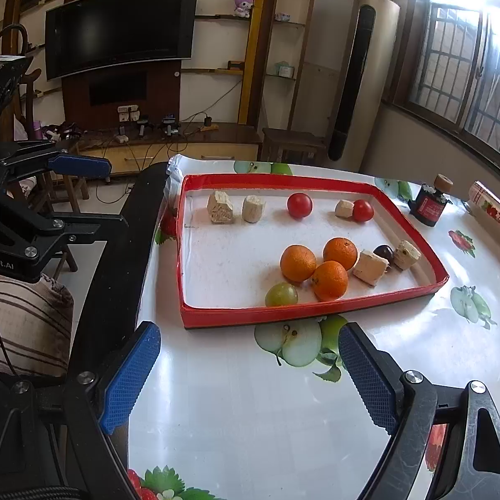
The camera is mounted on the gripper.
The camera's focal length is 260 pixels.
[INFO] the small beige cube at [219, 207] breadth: 2.8 cm
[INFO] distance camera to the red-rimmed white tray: 24.6 cm
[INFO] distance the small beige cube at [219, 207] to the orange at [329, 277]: 14.2 cm
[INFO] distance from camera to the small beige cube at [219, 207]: 28.0 cm
